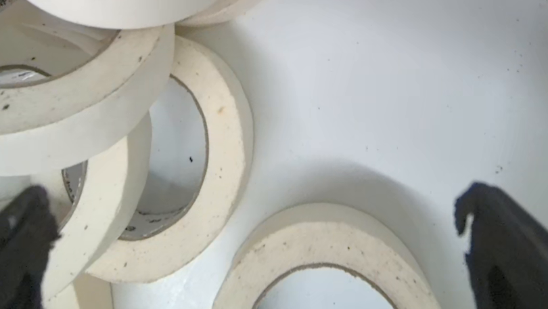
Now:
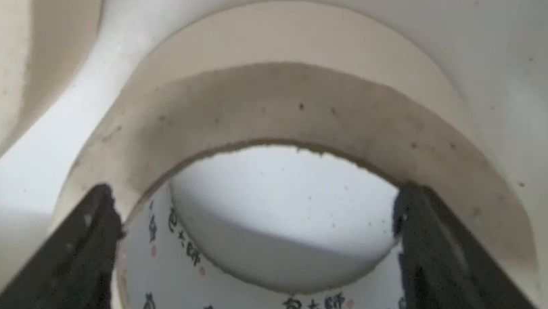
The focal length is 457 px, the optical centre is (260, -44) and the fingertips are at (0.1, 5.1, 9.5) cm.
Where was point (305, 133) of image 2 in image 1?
[349, 263]
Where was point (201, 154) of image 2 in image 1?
[303, 265]
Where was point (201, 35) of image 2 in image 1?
[301, 211]
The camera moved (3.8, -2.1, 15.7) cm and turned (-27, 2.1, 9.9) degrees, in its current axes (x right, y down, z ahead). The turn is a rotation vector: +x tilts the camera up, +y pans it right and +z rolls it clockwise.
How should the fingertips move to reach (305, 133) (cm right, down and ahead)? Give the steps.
In image 1: (349, 263)
Lens distortion: small, but non-square pixels can throw off triangulation
Depth ≈ 9.4 cm
Right of the camera ≈ 0.9 cm
Down from the camera ≈ 3.4 cm
From the fingertips = (right, down, depth) - fingertips = (0.9, 3.4, 9.4) - (0.1, 5.1, 9.5) = (0.8, -1.7, -0.1) cm
Is that point where the fingertips would close? maybe
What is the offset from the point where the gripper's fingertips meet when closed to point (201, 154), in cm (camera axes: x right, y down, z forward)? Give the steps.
In image 1: (303, 265)
Lens distortion: small, but non-square pixels can throw off triangulation
Depth ≈ 9.9 cm
Right of the camera ≈ -1.3 cm
Down from the camera ≈ 4.0 cm
From the fingertips = (right, down, depth) - fingertips = (-1.3, 4.0, 9.9) - (0.1, 5.1, 9.5) = (-1.4, -1.1, 0.4) cm
Is that point where the fingertips would close? maybe
